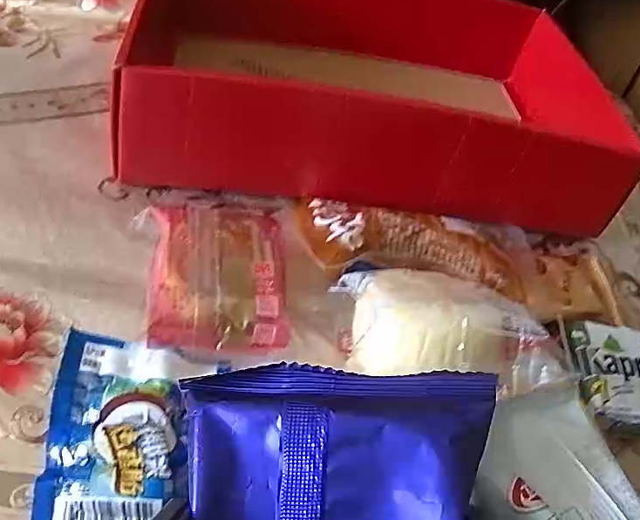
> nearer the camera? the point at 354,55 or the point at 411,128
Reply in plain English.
the point at 411,128
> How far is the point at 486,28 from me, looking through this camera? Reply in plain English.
The camera is 459 millimeters from the point at 486,28.
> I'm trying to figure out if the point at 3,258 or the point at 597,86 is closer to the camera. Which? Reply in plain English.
The point at 3,258 is in front.
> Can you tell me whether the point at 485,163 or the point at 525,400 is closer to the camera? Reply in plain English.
The point at 525,400 sits closer.
